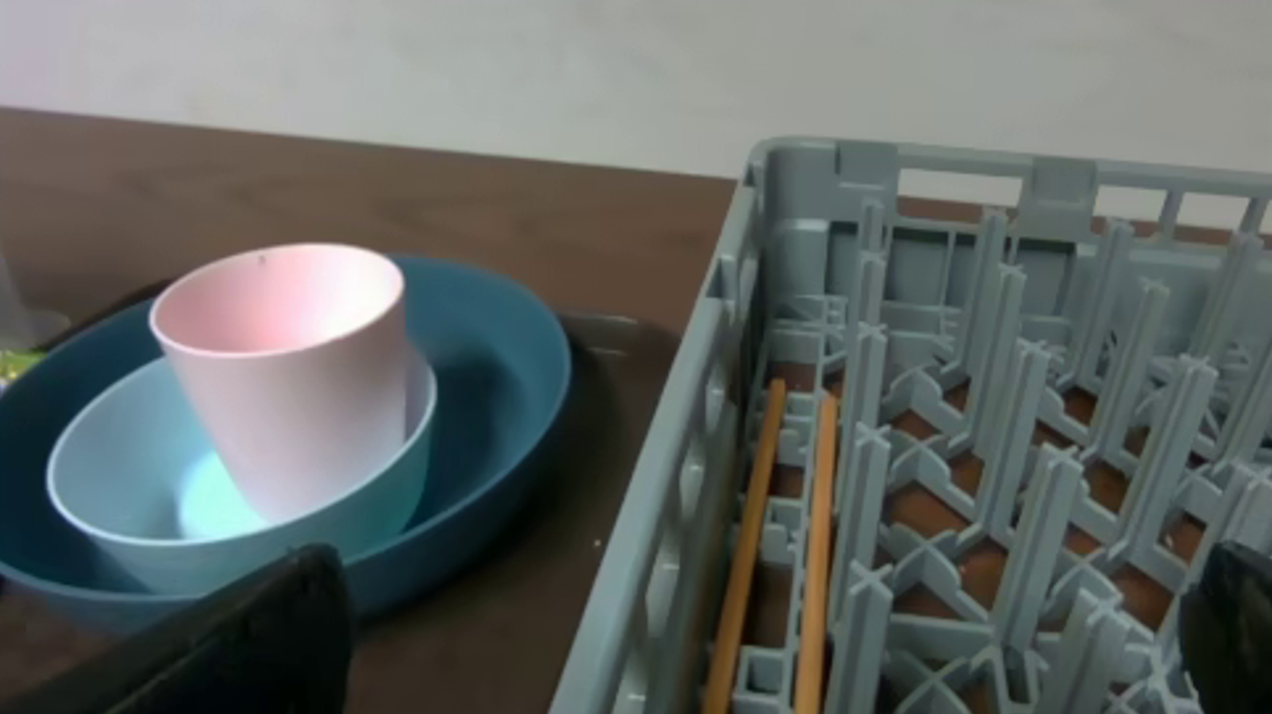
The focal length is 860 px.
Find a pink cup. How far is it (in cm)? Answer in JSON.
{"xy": [280, 322], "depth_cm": 30.9}
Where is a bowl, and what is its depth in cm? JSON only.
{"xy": [146, 494], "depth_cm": 29.1}
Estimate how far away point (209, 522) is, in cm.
30.4
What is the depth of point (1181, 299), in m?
0.409
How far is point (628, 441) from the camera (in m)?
0.366
